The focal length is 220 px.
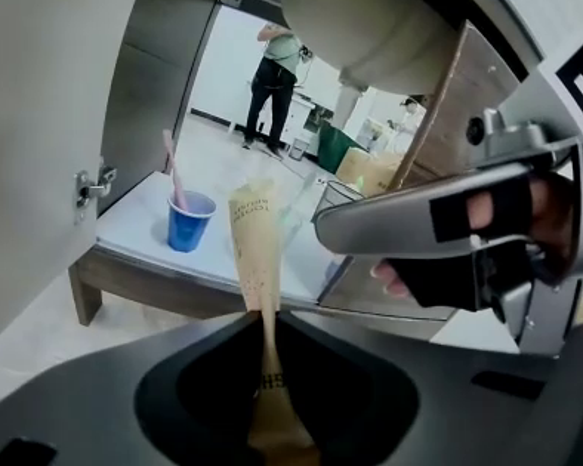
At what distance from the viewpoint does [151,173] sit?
44.4 centimetres

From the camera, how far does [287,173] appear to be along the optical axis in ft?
6.757

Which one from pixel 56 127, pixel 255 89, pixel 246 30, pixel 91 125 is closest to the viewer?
pixel 56 127

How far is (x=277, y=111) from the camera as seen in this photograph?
87.07 inches

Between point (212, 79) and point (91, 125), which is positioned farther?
point (212, 79)

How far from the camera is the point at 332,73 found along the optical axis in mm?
3179

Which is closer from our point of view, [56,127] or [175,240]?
[56,127]

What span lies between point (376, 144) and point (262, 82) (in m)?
2.584

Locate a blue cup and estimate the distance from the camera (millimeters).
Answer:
(188, 222), 277 millimeters

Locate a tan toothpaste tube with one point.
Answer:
[256,250]

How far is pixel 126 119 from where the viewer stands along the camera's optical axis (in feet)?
0.803

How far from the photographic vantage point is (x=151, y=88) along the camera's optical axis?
280 millimetres

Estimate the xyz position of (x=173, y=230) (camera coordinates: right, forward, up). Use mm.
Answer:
(-162, 285, 1)

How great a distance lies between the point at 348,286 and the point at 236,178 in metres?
1.174

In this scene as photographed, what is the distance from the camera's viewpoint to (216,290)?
0.306 metres

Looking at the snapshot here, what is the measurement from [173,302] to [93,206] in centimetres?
17.7

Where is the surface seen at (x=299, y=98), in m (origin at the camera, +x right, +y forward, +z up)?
(0.150, 2.754, 1.840)

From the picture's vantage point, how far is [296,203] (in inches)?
14.71

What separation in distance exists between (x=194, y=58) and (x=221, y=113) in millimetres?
3101
